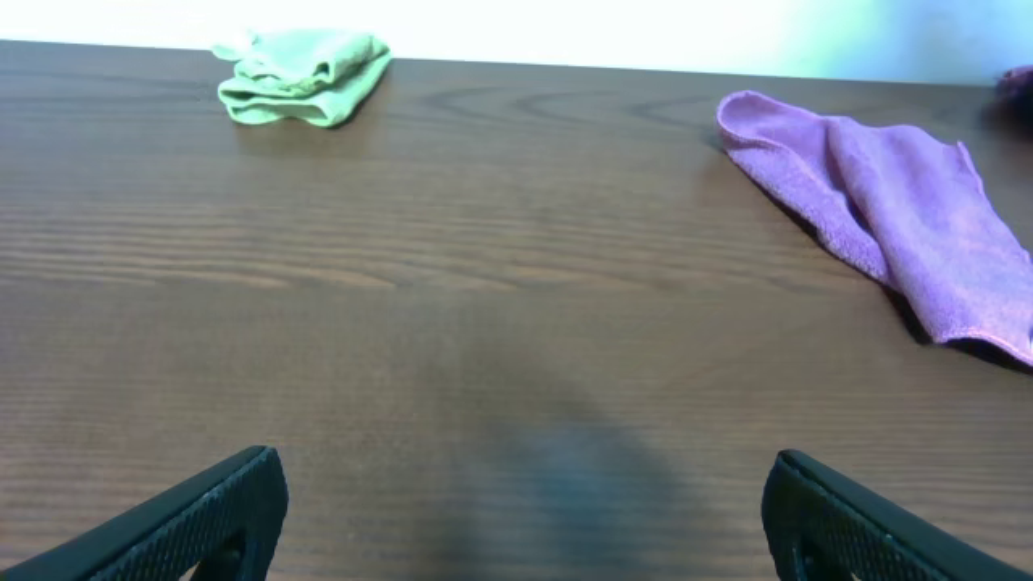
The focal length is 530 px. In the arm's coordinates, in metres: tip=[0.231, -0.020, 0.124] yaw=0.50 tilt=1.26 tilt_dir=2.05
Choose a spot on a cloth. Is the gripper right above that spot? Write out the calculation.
Cloth: pixel (307, 71)
Where the gripper would land: below the picture
Offset right in the picture ≈ -0.173 m
Offset up in the picture ≈ 0.387 m
Picture right, in the arm's axes = (cos(yaw), sin(yaw)) = (cos(0.50), sin(0.50)) = (0.878, 0.479)
Picture up, in the arm's axes = (-sin(yaw), cos(yaw)) = (-0.479, 0.878)
Move = offset right × picture right + offset up × picture up = -0.173 × (0.878, 0.479) + 0.387 × (-0.479, 0.878) = (-0.337, 0.257) m
Goal = tip + move = (0.231, -0.020) + (-0.337, 0.257) = (-0.106, 0.237) m
Length of the move = √((-0.337)² + 0.257²) = 0.424 m
Lined up (within 0.02 m)? 0.424 ≥ 0.02, so no
